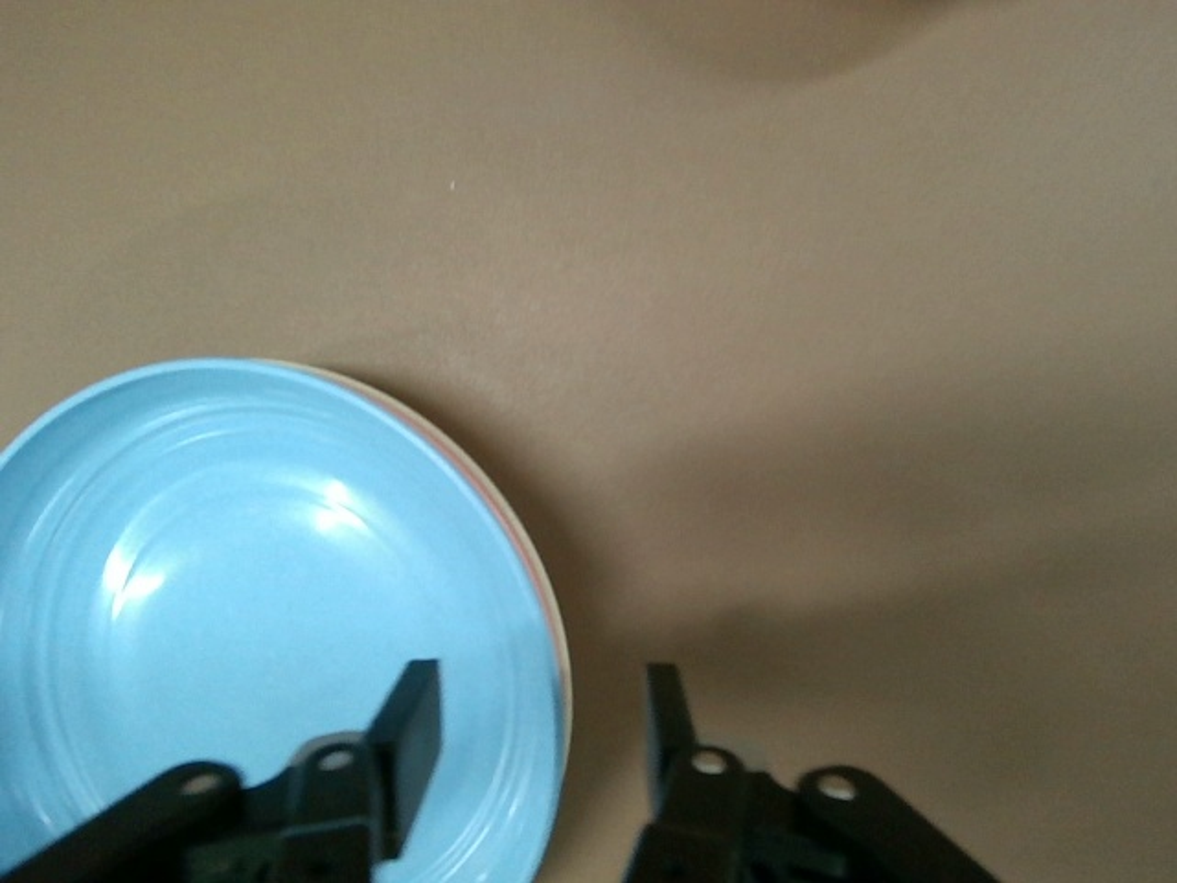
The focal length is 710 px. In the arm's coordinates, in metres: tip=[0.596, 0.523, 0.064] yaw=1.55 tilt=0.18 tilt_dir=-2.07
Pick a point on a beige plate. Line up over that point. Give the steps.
Beige plate: at (558, 635)
Going straight down, the gripper lands at: (572, 657)
Offset right in the image ≈ -0.003 m
Offset up in the image ≈ 0.006 m
Image right, in the arm's axes = (cos(yaw), sin(yaw)) = (cos(1.55), sin(1.55)) = (0.021, 1.000)
Image up, in the arm's axes = (-sin(yaw), cos(yaw)) = (-1.000, 0.021)
Move = offset right × image right + offset up × image up = -0.003 × (0.021, 1.000) + 0.006 × (-1.000, 0.021) = (-0.006, -0.003) m
New position = tip + move = (0.596, 0.523) + (-0.006, -0.003) = (0.590, 0.520) m
Length of the move = √((-0.006)² + (-0.003)²) = 0.007 m
Lined up already (within 0.02 m)? 0.007 < 0.02, so yes
